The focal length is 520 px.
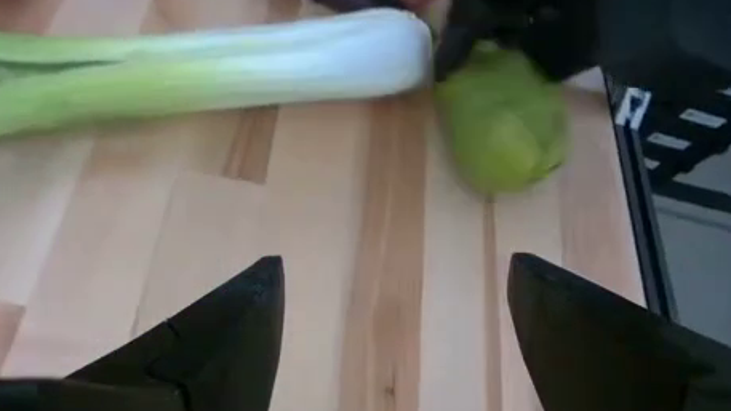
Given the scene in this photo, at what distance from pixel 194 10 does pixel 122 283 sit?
6.77 inches

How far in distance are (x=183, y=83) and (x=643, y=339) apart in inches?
8.99

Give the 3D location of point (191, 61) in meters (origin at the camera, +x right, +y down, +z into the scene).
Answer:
(-0.087, -0.071, 0.251)

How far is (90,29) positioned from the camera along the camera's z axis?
0.920ft

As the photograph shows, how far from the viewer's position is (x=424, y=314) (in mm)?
268

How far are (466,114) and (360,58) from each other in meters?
0.067

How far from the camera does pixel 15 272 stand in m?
0.219

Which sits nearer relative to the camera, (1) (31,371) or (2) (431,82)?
(1) (31,371)

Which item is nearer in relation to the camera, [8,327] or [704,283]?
[8,327]

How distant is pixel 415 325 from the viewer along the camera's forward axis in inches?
10.38

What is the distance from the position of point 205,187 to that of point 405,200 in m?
0.109

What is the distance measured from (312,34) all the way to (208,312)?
0.745 ft

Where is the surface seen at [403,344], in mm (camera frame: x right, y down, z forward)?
(19, 68, 258)

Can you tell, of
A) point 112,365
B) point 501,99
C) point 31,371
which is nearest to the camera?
point 112,365

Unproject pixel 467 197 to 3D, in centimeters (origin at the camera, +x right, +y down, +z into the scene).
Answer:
(6.0, -0.5, 30.8)

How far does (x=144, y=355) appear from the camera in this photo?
64 millimetres

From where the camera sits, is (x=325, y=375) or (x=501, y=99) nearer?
(x=325, y=375)

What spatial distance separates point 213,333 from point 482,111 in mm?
242

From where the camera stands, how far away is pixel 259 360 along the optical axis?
0.283 ft

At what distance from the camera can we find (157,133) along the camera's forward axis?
26.6 cm

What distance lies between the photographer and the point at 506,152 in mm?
282

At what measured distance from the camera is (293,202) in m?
0.273

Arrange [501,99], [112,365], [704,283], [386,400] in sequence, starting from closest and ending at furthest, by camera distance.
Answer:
[112,365], [386,400], [501,99], [704,283]
